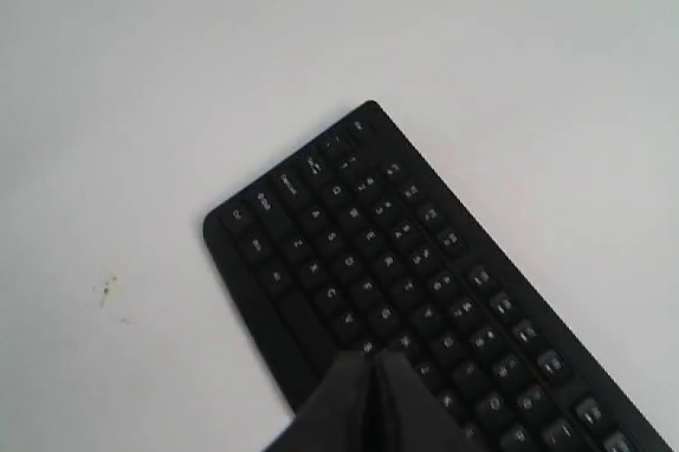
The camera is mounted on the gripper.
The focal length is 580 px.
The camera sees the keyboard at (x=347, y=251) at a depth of 34 cm.
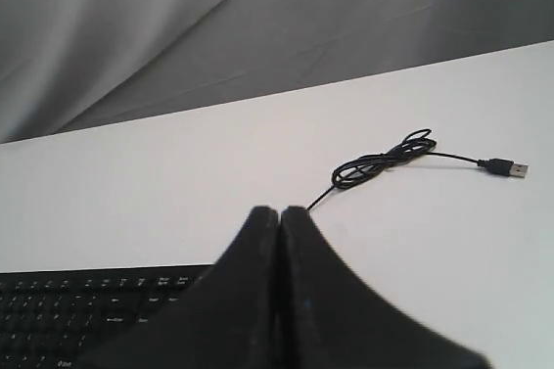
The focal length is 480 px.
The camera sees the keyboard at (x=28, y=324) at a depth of 42 cm.
